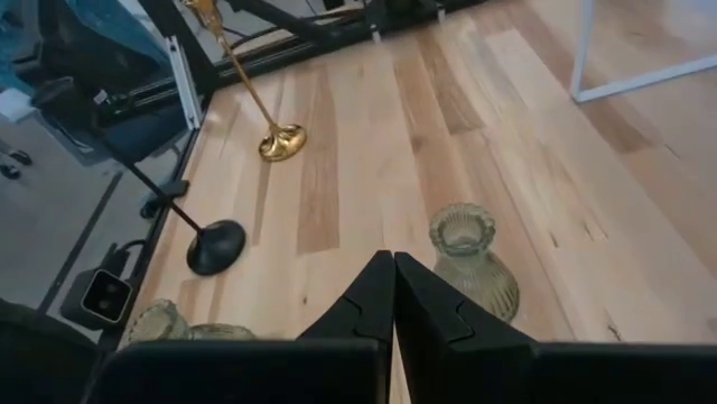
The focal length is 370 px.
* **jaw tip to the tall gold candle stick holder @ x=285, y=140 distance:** 0.396 metres
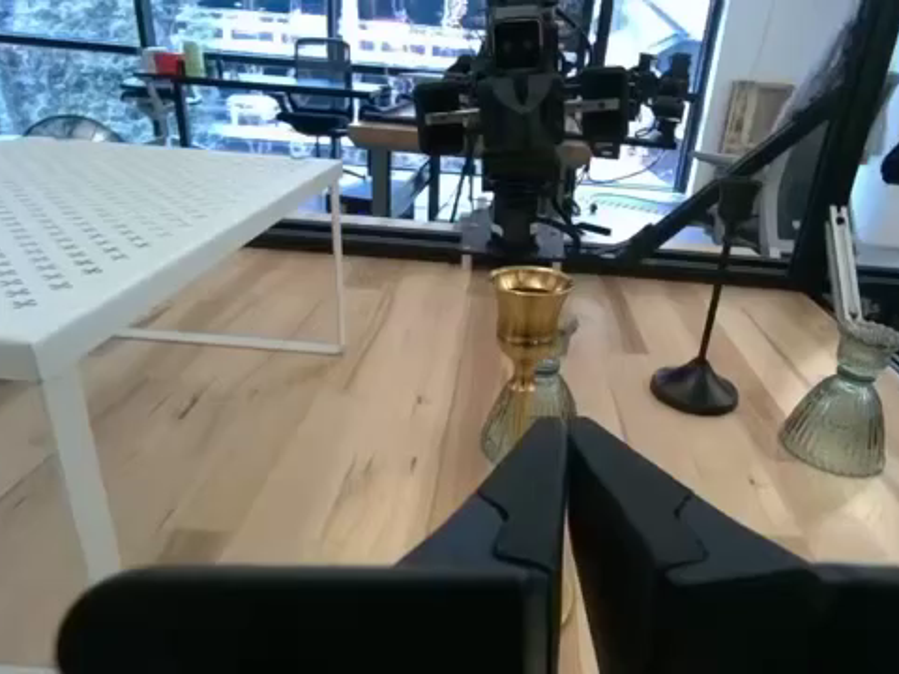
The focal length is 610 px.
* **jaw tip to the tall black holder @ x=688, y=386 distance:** 0.401 metres
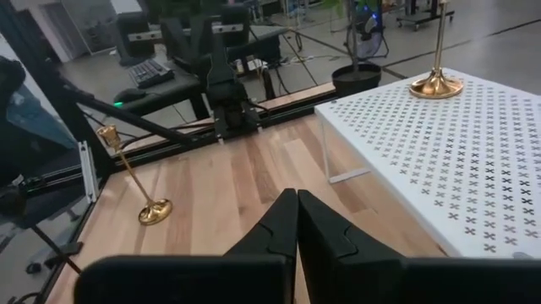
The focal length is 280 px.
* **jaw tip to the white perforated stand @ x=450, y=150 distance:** 0.246 metres
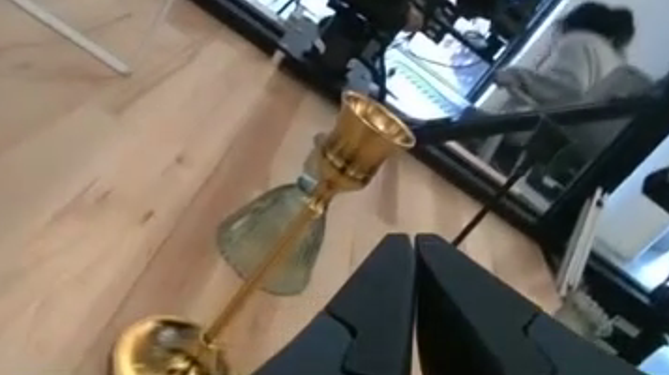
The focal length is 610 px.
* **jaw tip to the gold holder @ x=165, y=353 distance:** 0.218 metres
